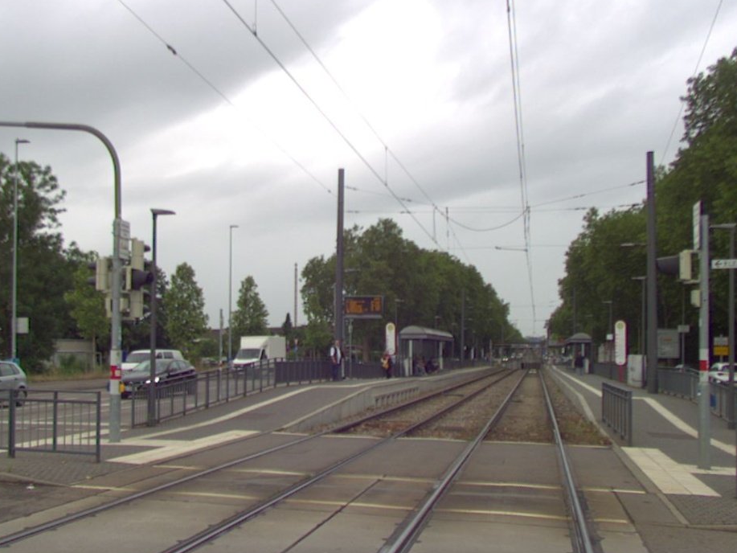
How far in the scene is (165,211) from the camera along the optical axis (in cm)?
1711

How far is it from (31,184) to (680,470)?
5886 cm

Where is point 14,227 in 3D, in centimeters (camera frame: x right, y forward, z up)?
(-2647, 5790, 361)

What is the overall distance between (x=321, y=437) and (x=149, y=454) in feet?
15.7

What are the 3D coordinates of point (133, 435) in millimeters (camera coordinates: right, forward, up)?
(-4678, 15419, -3061)

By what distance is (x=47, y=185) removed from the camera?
193 feet

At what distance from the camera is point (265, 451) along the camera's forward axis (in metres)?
12.9

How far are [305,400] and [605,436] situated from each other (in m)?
8.70

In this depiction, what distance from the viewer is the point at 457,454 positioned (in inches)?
509

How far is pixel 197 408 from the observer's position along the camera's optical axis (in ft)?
64.3

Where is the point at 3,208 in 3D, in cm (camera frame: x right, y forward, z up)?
(-2685, 5704, 489)

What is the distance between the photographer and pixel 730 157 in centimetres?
4736

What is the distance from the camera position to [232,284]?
67251 millimetres

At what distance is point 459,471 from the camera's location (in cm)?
1114

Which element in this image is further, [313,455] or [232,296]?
[232,296]

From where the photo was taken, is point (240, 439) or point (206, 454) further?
point (240, 439)

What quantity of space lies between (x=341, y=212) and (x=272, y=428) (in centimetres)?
1690

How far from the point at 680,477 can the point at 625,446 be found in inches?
162

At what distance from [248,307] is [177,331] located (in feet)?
45.5

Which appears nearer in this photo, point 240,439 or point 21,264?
point 240,439

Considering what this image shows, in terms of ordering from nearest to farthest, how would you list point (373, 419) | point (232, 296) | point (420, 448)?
point (420, 448) → point (373, 419) → point (232, 296)

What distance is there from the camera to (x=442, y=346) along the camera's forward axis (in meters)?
66.0

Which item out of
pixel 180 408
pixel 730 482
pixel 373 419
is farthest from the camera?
pixel 373 419
